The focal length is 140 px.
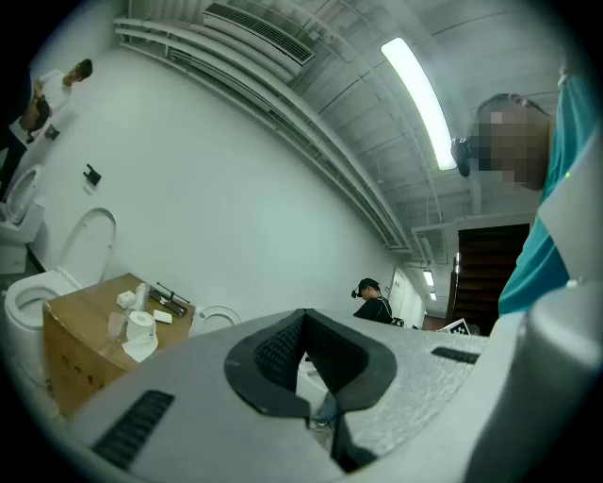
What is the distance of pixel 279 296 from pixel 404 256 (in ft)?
10.88

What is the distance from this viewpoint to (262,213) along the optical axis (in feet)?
4.24

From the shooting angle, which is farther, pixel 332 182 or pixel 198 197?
pixel 332 182

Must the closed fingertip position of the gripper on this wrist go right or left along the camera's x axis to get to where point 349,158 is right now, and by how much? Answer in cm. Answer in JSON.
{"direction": "right", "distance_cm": 49.2}

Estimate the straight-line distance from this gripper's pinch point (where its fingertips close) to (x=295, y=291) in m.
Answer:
1.41

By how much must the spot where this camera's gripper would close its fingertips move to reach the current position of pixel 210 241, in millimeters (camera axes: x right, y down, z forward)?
(-741, -47, 914)

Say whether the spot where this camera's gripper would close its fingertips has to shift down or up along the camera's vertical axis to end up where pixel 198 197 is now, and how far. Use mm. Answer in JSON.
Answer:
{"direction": "up", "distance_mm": 407}

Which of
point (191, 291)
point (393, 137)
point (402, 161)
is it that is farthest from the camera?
point (402, 161)

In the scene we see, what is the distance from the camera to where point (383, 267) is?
260.3 cm

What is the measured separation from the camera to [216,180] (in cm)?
106.1

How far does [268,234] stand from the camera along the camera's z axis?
1.32m

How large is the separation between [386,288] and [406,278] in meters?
1.38

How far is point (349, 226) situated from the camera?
6.566 feet

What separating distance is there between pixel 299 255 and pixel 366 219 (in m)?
1.51

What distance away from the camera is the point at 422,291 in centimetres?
426.2

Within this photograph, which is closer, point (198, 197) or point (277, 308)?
point (198, 197)

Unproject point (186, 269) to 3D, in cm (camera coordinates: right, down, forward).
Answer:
(-88.8, 21.6, 90.1)

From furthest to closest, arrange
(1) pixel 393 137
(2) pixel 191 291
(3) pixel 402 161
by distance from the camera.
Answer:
(3) pixel 402 161, (1) pixel 393 137, (2) pixel 191 291

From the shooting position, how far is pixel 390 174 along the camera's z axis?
1.67 meters

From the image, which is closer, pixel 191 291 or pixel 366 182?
pixel 191 291

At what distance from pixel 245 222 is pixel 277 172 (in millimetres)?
646

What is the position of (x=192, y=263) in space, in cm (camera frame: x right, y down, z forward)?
(-84.6, 17.4, 93.4)

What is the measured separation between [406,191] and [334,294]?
1808 mm

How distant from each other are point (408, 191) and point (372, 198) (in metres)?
0.60

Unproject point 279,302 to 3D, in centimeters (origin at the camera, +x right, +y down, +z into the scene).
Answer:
(-22.5, 60.3, 132.5)

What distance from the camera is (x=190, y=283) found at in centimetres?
91.2

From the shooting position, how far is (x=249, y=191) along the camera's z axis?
1229mm
